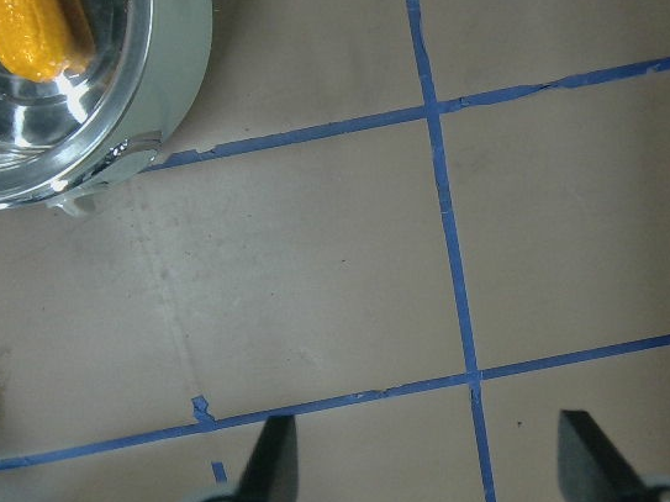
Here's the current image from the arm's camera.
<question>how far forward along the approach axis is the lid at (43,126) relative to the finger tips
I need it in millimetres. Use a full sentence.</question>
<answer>The lid at (43,126) lies ahead of the gripper tips, along the gripper axis, by 240 millimetres.</answer>
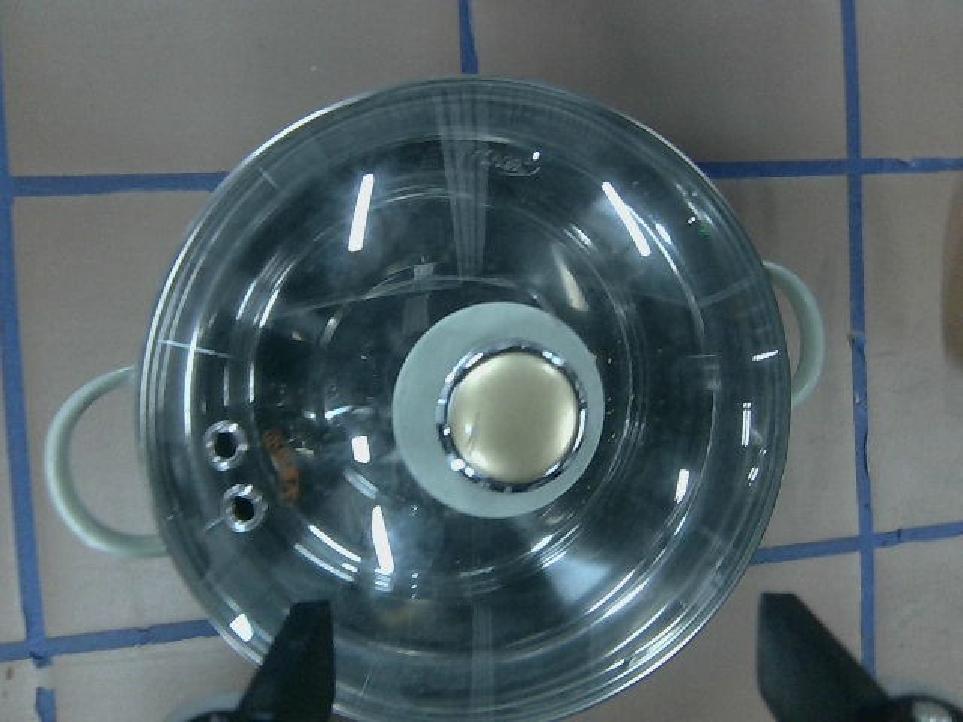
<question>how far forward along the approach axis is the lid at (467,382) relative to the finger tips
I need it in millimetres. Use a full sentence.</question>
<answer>The lid at (467,382) lies ahead of the gripper tips, along the gripper axis, by 43 millimetres.</answer>
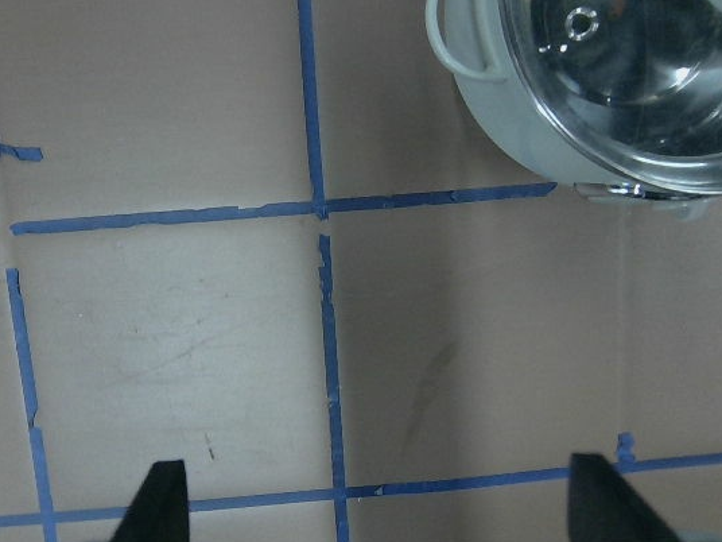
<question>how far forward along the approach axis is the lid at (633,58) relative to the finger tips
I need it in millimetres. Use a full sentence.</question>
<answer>The lid at (633,58) lies ahead of the gripper tips, along the gripper axis, by 279 millimetres.</answer>
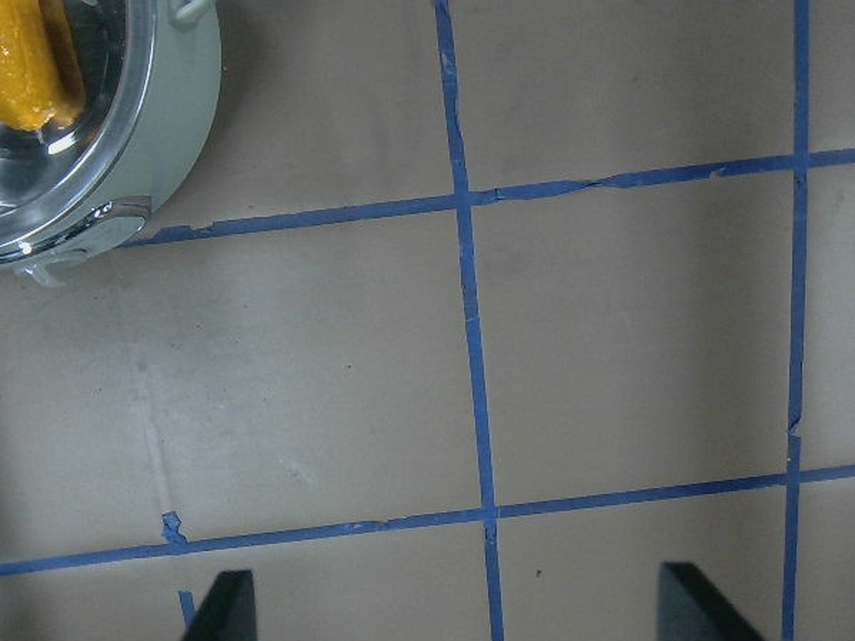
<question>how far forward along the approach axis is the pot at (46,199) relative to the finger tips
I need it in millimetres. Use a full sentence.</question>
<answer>The pot at (46,199) lies ahead of the gripper tips, along the gripper axis, by 171 millimetres.</answer>
